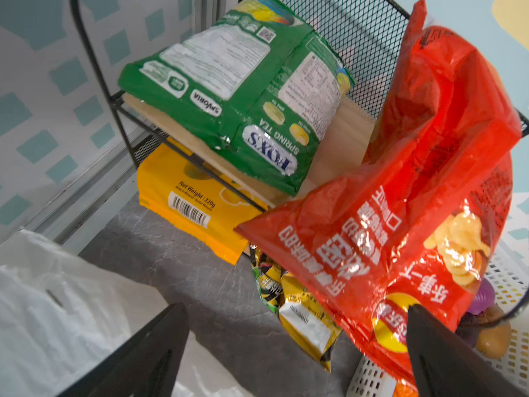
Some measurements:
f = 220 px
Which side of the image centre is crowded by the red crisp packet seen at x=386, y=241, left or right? Right
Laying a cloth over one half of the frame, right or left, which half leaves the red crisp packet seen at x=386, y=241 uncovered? Left
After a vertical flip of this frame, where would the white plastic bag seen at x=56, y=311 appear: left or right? Left
